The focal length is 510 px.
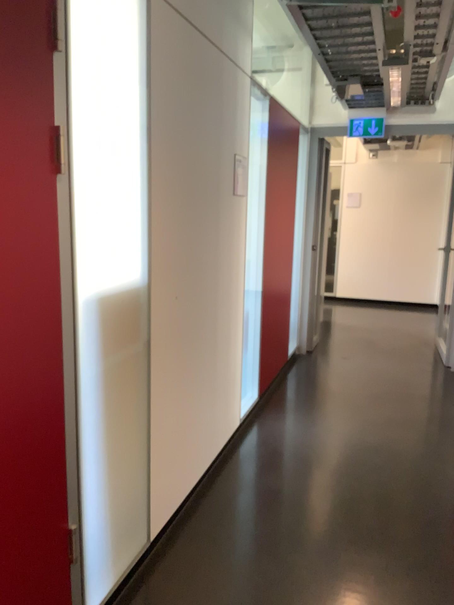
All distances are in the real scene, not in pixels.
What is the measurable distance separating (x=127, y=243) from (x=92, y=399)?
1.77 feet

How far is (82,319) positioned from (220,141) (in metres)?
1.37

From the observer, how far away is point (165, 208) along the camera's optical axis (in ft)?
6.49

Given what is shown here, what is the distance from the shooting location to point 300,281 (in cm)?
487

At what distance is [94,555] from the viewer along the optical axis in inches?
65.8

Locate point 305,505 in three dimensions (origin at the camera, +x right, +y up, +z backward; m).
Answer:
(0.38, -1.00, -2.48)

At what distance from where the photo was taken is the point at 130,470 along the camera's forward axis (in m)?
1.89

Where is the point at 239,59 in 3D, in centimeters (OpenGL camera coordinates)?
(6, 129, -272)

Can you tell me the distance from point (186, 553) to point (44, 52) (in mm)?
1900

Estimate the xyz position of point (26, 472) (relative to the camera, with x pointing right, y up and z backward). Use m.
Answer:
(-0.52, -0.44, -1.31)

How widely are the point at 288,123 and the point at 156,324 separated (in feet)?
7.73

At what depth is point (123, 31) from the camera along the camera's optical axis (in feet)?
5.24

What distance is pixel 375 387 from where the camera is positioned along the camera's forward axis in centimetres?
414

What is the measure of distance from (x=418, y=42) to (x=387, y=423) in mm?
2335

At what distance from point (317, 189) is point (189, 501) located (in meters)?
3.42

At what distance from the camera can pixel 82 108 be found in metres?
1.42

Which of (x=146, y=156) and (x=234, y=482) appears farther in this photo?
(x=234, y=482)

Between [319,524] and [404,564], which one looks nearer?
[404,564]

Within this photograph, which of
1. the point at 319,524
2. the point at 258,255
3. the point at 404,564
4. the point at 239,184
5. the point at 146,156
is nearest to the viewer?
the point at 146,156

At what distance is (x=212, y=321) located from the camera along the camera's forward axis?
2639mm

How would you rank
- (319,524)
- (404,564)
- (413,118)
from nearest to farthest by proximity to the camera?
(404,564) → (319,524) → (413,118)

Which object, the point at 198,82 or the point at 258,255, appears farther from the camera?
the point at 258,255

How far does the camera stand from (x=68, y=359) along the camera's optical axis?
1.45 meters
